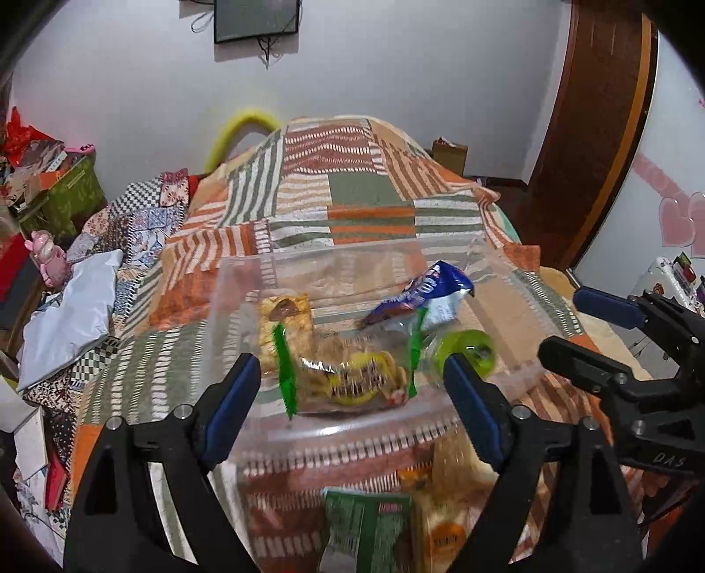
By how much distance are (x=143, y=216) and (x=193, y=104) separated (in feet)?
2.527

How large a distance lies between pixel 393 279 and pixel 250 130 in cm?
132.4

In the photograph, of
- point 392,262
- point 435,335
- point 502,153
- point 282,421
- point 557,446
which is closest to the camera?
point 557,446

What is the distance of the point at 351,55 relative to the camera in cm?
101.4

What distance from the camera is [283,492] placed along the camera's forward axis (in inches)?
5.69

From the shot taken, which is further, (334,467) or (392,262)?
(392,262)

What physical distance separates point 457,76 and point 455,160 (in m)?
0.592

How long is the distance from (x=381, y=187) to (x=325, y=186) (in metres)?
0.090

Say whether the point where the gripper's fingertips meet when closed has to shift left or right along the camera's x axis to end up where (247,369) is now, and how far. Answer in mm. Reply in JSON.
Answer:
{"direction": "left", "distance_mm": 41}

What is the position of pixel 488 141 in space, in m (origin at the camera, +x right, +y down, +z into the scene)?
(0.983, -1.042, 1.601)

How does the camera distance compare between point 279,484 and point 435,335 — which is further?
point 435,335

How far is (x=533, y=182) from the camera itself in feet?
5.924

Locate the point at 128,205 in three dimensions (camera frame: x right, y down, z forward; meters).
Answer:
(-0.741, -0.260, 0.631)

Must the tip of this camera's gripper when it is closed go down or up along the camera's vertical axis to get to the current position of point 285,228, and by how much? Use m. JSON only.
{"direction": "up", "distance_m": 0.105}

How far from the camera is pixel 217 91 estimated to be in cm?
96.4

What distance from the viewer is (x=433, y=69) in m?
1.140

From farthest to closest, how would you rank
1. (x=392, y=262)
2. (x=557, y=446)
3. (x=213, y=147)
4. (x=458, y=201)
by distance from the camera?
1. (x=213, y=147)
2. (x=458, y=201)
3. (x=392, y=262)
4. (x=557, y=446)

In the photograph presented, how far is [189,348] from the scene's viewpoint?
0.219m

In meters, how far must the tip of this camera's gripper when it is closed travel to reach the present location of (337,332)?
0.115

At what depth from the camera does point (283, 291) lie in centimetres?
29.8

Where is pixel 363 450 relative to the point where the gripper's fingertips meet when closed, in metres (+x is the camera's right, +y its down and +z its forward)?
(0.008, 0.087, 0.042)

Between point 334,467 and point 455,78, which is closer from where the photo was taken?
point 334,467

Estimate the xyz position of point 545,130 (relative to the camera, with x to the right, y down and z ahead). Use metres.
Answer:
(1.541, -1.239, 1.498)

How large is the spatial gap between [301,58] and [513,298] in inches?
54.90

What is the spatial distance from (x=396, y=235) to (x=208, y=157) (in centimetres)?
136.2

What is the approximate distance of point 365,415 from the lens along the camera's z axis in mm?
190

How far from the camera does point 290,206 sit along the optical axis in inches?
15.04
